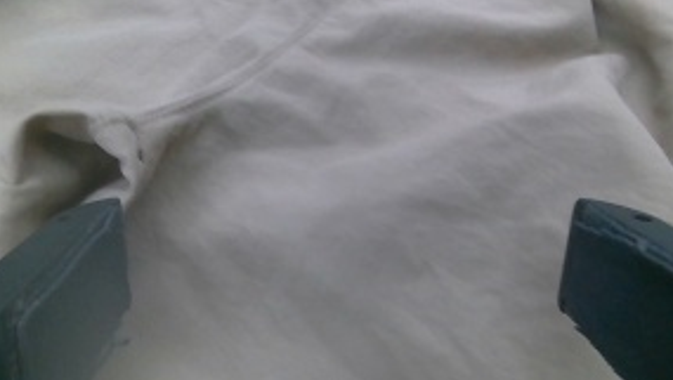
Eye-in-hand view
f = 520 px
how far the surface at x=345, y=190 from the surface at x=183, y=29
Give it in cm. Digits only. 11.4
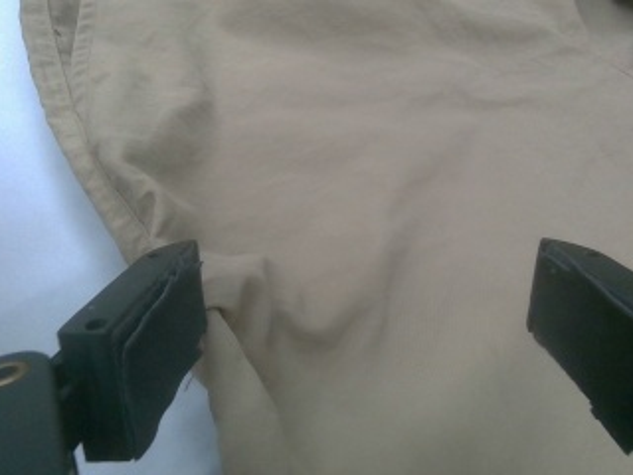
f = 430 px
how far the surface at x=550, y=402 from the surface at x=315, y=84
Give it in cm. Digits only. 16.3
